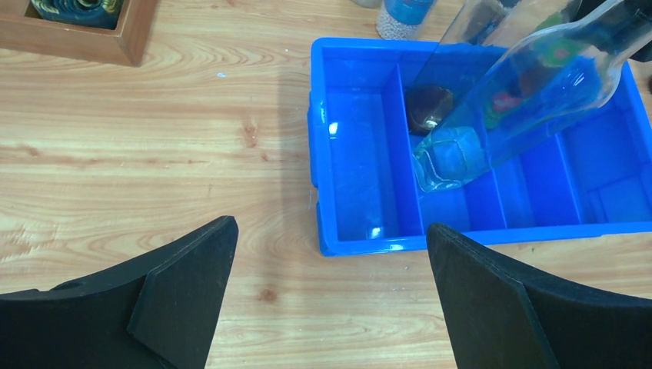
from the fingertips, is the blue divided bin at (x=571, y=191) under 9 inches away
no

